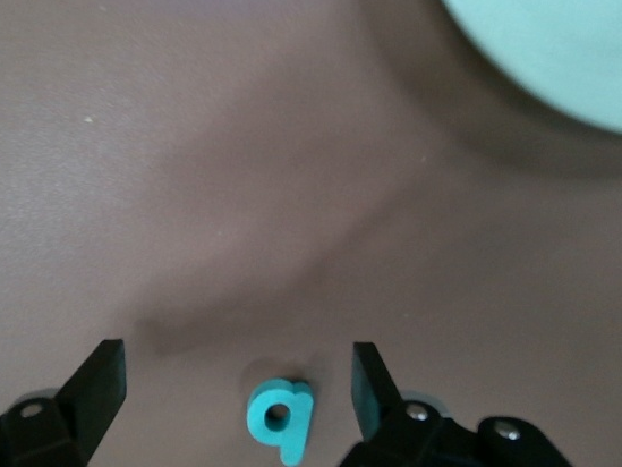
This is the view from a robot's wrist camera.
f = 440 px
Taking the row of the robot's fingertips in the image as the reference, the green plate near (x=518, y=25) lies above it.
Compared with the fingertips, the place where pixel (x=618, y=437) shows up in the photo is lower.
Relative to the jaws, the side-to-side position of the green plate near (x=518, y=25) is 9.8 centimetres to the right.
